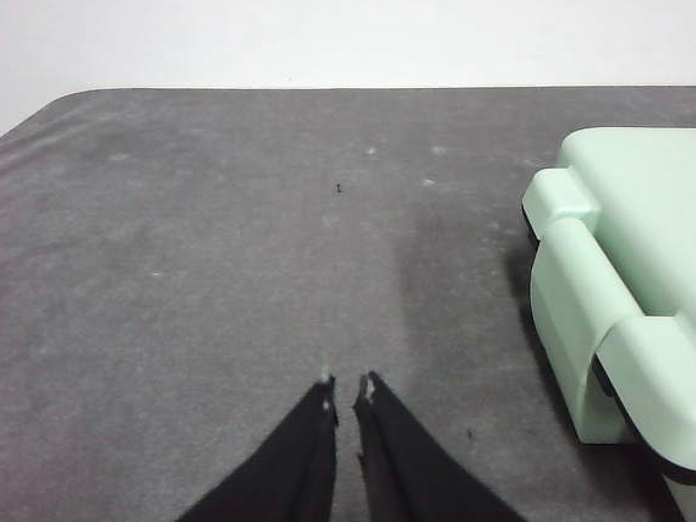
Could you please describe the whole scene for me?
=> A mostly bare, dark grey surface with a few small specks stretches out in front of a plain white background. A pale green object with rounded edges, which looks like a plastic case, is partly in view on the right. The two dark tips of a gripper reach in from the bottom.
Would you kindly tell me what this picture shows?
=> It shows a gripper's dark fingers over a grey surface, with a pale green, rounded case-like object at the right edge.
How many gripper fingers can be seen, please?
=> Two gripper fingers.
Measure the dark grey tabletop at pixel (195, 272) to the point at (580, 289), straight line. Report lengths in cm.
=> 23.3 centimeters.
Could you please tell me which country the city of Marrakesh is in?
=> Marrakesh is in Morocco.
